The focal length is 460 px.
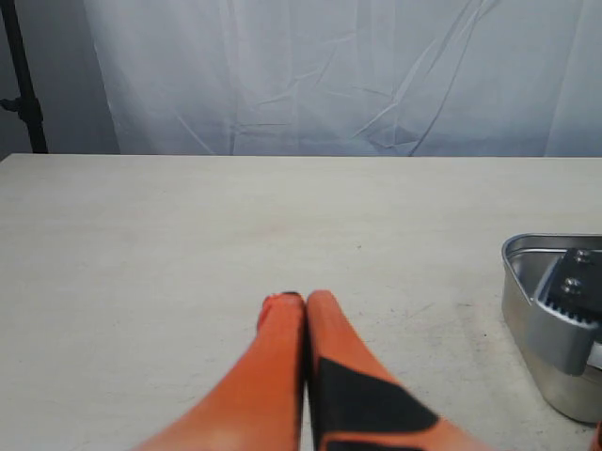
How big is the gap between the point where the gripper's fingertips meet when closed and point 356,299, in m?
0.307

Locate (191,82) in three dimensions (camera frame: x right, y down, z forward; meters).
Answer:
(-0.167, -0.190, 0.719)

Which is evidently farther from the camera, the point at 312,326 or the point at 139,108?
the point at 139,108

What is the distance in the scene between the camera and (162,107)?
2.433 ft

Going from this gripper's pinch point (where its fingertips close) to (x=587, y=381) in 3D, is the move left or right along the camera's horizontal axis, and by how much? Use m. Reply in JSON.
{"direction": "right", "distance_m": 0.176}

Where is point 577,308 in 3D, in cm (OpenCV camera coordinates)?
(16.7, 6.3, 28.2)

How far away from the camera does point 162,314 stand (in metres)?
0.401

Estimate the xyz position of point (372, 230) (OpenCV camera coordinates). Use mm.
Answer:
(81, 29, 517)

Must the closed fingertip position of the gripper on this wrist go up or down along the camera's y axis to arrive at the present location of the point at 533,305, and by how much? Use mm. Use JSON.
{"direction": "down", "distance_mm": 34}

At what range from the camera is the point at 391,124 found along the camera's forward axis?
2.430 feet

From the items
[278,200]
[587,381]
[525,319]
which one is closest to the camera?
[587,381]

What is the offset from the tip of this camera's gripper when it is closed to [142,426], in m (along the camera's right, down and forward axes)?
(-0.106, 0.115, 0.191)

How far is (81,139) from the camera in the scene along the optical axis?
775mm

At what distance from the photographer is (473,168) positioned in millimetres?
659

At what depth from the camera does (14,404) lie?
0.325 m

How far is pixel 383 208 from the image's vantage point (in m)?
0.560

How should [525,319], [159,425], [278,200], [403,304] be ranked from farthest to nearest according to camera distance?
[278,200] > [403,304] > [525,319] > [159,425]

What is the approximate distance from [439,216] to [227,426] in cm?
51.1

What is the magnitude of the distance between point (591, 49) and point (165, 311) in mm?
682

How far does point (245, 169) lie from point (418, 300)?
1.072ft

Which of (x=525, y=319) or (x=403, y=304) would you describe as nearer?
(x=525, y=319)

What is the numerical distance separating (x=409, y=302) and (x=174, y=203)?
0.308 m

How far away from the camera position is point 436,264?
464 mm

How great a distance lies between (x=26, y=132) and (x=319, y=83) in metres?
0.483

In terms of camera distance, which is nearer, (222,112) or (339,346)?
(339,346)

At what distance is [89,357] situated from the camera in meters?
0.361

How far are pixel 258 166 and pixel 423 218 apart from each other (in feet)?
0.810
